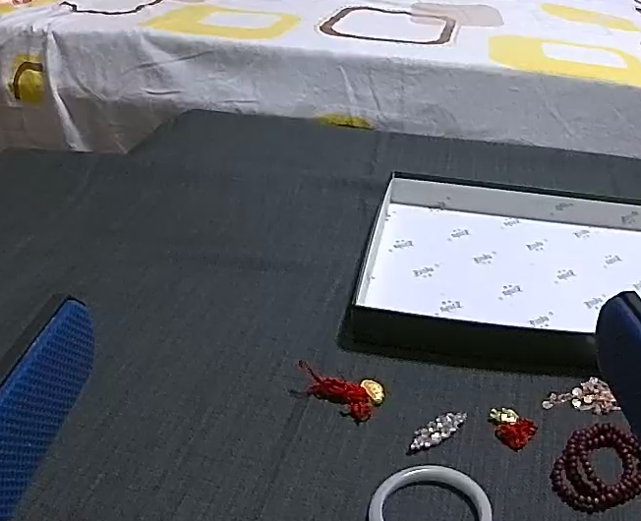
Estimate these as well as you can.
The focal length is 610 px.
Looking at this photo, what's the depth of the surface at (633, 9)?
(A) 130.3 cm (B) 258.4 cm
(A)
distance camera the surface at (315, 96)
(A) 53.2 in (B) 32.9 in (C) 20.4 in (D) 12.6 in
(B)
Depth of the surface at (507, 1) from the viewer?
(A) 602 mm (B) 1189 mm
(B)
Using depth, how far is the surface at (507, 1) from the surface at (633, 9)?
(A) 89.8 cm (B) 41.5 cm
(B)
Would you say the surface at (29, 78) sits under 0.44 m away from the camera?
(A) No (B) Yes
(A)
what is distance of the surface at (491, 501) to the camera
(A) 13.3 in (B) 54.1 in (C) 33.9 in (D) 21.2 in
(A)
